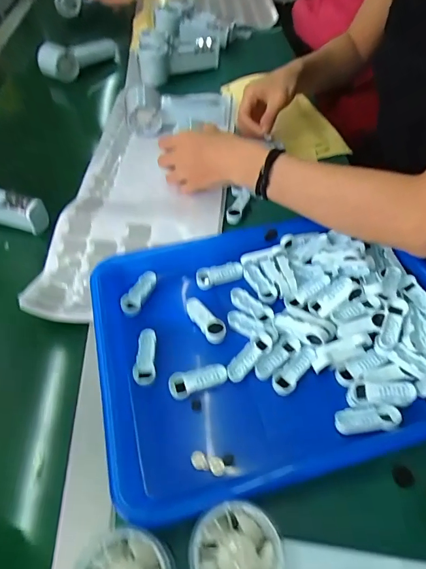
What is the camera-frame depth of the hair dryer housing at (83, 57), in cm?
73.0
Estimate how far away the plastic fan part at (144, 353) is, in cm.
35.3
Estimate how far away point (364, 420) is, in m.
0.31
